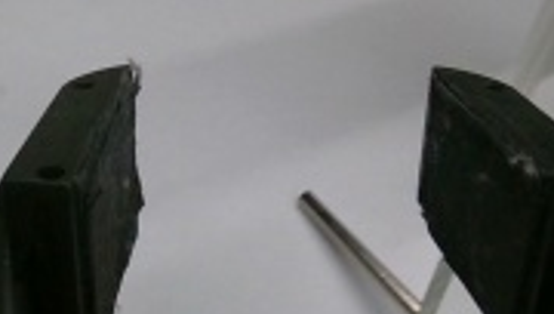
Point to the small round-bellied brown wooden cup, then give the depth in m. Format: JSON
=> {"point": null, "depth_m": null}
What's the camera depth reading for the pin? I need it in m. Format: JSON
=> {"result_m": 0.233}
